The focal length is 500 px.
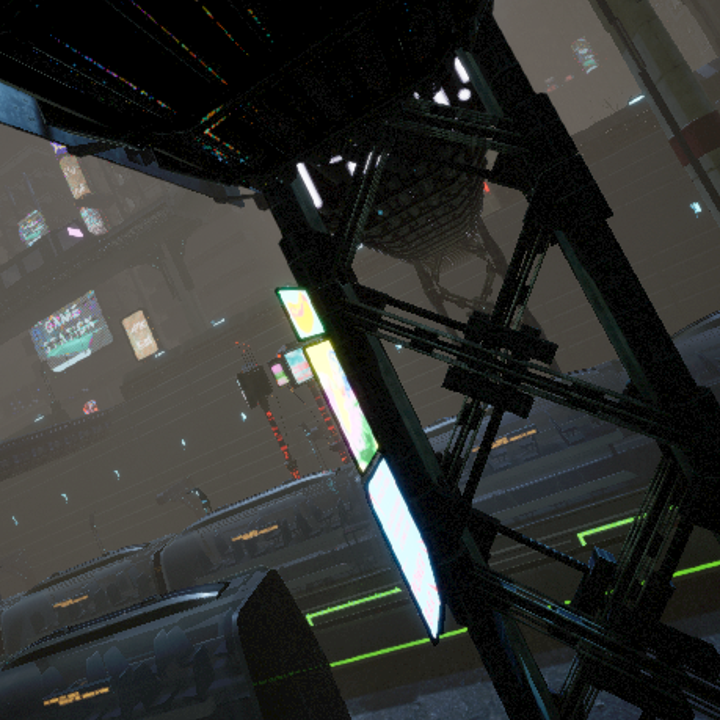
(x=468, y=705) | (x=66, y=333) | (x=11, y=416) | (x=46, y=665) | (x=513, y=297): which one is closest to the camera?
(x=513, y=297)

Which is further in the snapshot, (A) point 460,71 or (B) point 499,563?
(B) point 499,563

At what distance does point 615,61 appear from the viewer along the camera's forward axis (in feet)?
255

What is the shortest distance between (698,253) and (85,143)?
31.0m

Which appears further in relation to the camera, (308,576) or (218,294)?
(218,294)

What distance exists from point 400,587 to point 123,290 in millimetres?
44383

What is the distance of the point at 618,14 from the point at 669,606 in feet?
59.5

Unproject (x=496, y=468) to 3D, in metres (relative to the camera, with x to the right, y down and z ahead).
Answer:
(3.74, 2.95, 15.06)

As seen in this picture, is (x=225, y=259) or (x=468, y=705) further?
(x=225, y=259)

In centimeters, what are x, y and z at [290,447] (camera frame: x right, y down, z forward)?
(-494, 586, 3505)

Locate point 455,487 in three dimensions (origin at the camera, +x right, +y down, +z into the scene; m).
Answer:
(1.09, 1.46, 6.30)

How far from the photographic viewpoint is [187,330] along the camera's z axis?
47532 mm

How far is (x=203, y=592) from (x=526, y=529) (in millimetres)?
8589

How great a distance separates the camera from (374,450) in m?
4.90

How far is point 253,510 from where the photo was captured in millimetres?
36555

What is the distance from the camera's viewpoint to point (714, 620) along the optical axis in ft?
44.4

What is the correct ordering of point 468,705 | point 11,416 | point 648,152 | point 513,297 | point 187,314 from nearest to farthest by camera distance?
point 513,297 < point 468,705 < point 648,152 < point 187,314 < point 11,416

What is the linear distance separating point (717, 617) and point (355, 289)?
13137 mm

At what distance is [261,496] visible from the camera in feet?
57.1

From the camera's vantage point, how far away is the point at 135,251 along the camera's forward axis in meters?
39.5

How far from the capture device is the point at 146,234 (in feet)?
122

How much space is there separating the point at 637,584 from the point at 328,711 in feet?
25.8

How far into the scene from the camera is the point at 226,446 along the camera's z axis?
36138mm
